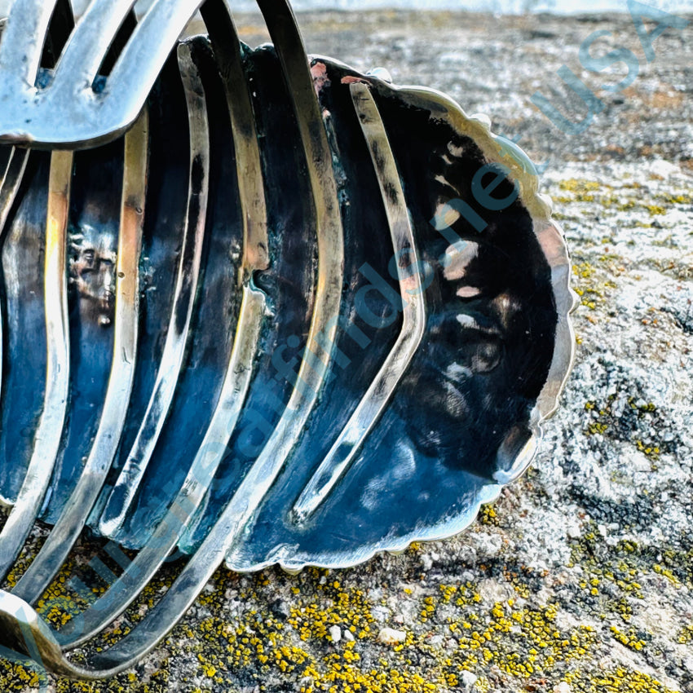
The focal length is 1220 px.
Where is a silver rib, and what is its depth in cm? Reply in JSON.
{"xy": [239, 350], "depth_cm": 11.4}
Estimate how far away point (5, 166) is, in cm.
11.1
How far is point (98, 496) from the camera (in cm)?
10.6
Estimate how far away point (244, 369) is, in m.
0.114
